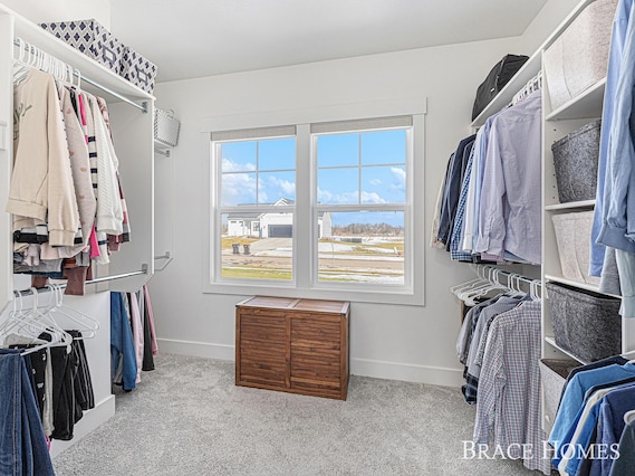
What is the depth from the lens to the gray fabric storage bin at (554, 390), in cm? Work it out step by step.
Edge pixels: (571, 359), (543, 429)
Physical span across the line of sight ~ 29.7 cm
Apparent span = sqrt((571 - 543)**2 + (429 - 359)**2) = 75 px
Focal length ~ 370 px
Depth = focal length * physical span / apparent span = 370 * 29.7 / 75 = 146.5 cm
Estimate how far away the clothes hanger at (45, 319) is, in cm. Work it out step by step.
Edge pixels: (33, 287), (33, 351)
Physical span across the line of sight ~ 26.2 cm
Apparent span = 351 - 287 = 64 px
Depth = focal length * physical span / apparent span = 370 * 26.2 / 64 = 151.5 cm
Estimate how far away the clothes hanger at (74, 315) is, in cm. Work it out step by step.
Edge pixels: (47, 286), (95, 336)
Physical span across the line of sight ~ 37.8 cm
Apparent span = sqrt((95 - 47)**2 + (336 - 286)**2) = 69 px
Depth = focal length * physical span / apparent span = 370 * 37.8 / 69 = 202.7 cm
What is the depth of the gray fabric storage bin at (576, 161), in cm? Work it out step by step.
Edge pixels: (582, 126), (582, 201)
Physical span across the line of sight ~ 27.4 cm
Apparent span = 201 - 126 = 75 px
Depth = focal length * physical span / apparent span = 370 * 27.4 / 75 = 135.2 cm
